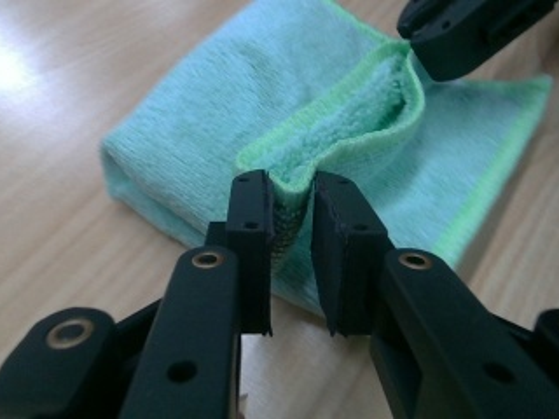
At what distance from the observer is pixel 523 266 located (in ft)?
0.409

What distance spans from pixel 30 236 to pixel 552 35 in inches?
9.99

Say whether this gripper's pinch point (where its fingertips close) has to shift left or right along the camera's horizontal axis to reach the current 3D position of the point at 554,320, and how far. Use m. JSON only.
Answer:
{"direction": "right", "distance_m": 0.036}

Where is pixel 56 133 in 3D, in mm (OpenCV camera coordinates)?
(-110, -37, 182)

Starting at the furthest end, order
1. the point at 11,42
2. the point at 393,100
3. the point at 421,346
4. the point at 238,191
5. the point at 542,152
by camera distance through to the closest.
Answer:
1. the point at 11,42
2. the point at 542,152
3. the point at 393,100
4. the point at 238,191
5. the point at 421,346

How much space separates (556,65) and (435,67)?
8.5 centimetres

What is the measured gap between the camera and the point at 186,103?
12.4 cm

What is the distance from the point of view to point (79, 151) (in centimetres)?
17.3

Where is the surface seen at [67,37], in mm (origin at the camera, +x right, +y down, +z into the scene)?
(-133, -108, 231)

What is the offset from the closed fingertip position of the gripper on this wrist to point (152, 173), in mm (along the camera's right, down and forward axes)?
(-44, -13, 2)

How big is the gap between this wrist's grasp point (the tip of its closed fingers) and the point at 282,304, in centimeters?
3.0

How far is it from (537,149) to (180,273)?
148 mm

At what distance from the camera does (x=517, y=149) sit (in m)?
0.146

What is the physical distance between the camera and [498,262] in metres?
0.126

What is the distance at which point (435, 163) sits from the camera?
13.5cm

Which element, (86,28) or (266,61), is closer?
(266,61)

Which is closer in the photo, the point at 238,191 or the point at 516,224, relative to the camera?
the point at 238,191

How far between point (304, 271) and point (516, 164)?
0.321 feet

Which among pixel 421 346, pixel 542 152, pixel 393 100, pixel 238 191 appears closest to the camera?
pixel 421 346

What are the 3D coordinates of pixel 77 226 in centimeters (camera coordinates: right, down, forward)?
(-8.1, 0.7, 14.9)

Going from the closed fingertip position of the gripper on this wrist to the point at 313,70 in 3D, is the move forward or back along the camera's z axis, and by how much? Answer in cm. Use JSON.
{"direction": "forward", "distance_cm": 3.0}

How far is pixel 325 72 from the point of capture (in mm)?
142

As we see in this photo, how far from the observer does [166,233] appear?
142 mm

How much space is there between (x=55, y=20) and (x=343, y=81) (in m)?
0.226

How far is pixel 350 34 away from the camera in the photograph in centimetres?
15.7

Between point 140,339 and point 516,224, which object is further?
point 516,224

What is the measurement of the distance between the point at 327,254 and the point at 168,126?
6.8 cm
